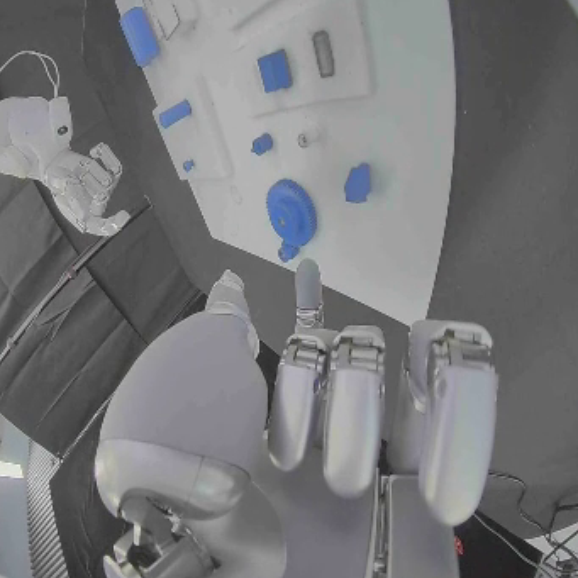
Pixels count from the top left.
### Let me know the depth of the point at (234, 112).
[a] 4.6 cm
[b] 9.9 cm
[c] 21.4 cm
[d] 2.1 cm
c

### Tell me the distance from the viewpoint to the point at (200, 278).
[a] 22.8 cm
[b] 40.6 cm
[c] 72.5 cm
c

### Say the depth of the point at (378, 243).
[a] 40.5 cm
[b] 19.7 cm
b

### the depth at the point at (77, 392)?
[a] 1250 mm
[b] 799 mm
b

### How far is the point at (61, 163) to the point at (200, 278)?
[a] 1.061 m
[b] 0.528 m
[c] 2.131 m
b

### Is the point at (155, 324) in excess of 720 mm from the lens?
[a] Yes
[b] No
a

